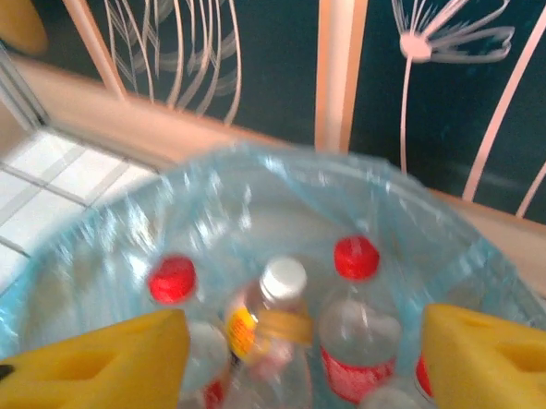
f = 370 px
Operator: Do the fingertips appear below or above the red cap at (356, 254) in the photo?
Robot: below
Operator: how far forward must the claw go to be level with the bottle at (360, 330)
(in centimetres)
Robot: about 11.3 centimetres
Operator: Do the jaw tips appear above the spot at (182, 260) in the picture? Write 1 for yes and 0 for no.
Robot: 0
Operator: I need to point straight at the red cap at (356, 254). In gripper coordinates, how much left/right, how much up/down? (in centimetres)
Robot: right: 3.8 centimetres, down: 7.3 centimetres
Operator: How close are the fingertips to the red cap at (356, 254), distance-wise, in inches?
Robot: about 6.0 inches
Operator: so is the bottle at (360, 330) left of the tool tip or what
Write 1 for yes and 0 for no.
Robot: 0
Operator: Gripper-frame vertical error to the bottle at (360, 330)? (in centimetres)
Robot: down: 12.5 centimetres
